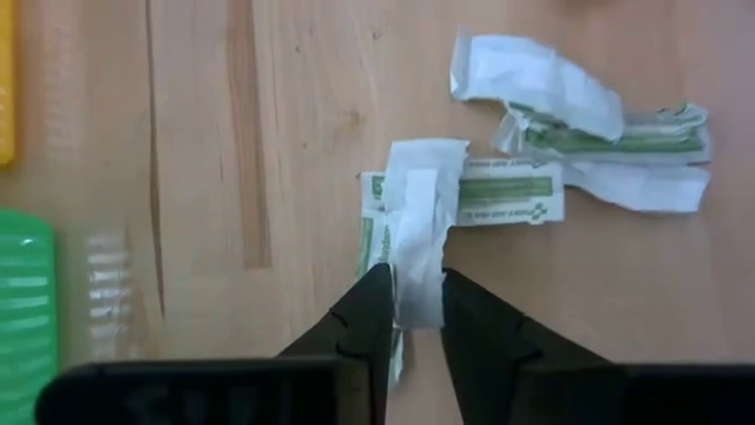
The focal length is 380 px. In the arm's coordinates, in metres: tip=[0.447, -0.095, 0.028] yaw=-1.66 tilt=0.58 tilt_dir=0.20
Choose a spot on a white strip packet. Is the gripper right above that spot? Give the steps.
White strip packet: at (419, 224)
Spot straight below the gripper: (416, 282)
Offset right in the picture ≈ 0.002 m
Offset up in the picture ≈ 0.016 m
Picture right, in the arm's axes = (cos(yaw), sin(yaw)) = (cos(-1.66), sin(-1.66)) = (-0.089, -0.996)
Picture up, in the arm's axes = (-sin(yaw), cos(yaw)) = (0.996, -0.089)
Move = offset right × picture right + offset up × picture up = 0.002 × (-0.089, -0.996) + 0.016 × (0.996, -0.089) = (0.016, -0.003) m
New position = tip + move = (0.447, -0.095) + (0.016, -0.003) = (0.463, -0.098) m
Distance to move = √(0.016² + (-0.003)²) = 0.016 m
Lined up (within 0.02 m)? 0.016 < 0.02, so yes
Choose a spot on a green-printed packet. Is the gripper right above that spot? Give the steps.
Green-printed packet: at (507, 195)
Spot straight below the gripper: (416, 282)
Offset right in the picture ≈ 0.027 m
Offset up in the picture ≈ 0.025 m
Picture right, in the arm's axes = (cos(yaw), sin(yaw)) = (cos(-1.66), sin(-1.66)) = (-0.089, -0.996)
Picture up, in the arm's axes = (-sin(yaw), cos(yaw)) = (0.996, -0.089)
Move = offset right × picture right + offset up × picture up = 0.027 × (-0.089, -0.996) + 0.025 × (0.996, -0.089) = (0.022, -0.029) m
New position = tip + move = (0.447, -0.095) + (0.022, -0.029) = (0.469, -0.124) m
Distance to move = √(0.022² + (-0.029)²) = 0.036 m
Lined up (within 0.02 m)? 0.036 ≥ 0.02, so no
